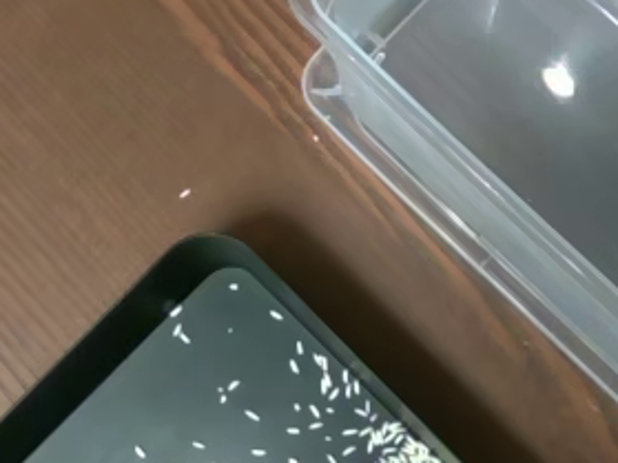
Is pixel x=379, y=422 nearer than 30 inches to the camera or not? yes
dist pixel x=351, y=65 to pixel x=149, y=368? Roughly is fine. Don't use digits. seven inches
Is distance camera to pixel x=548, y=242 smaller than 8 inches? no
Distance of pixel x=149, y=368 from the lens? Roughly is fine. Don't use digits. thirteen inches
which is nearer, pixel x=351, y=65 or pixel x=437, y=406 pixel x=351, y=65
From the camera, how far is pixel x=52, y=189? Roughly is fine. Don't use digits. fourteen inches
So how far away from us is pixel x=147, y=324 in this picture? Roughly is fine. Don't use digits. thirteen inches
If I drew a straight line from pixel x=437, y=406 to pixel x=52, y=189, how long would it be? Roughly is fine. Don't use digits. eight inches
